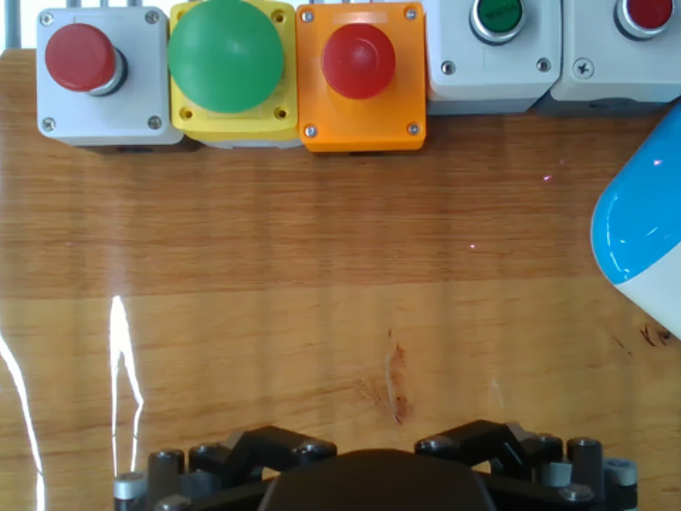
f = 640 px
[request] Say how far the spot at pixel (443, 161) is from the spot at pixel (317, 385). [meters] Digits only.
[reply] 0.169
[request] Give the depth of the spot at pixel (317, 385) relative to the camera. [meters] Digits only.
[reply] 0.423
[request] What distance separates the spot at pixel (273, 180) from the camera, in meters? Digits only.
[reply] 0.424
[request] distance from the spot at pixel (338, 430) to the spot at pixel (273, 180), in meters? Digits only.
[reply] 0.169
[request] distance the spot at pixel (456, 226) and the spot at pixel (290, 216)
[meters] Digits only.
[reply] 0.110
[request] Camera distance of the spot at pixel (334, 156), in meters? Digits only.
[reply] 0.422
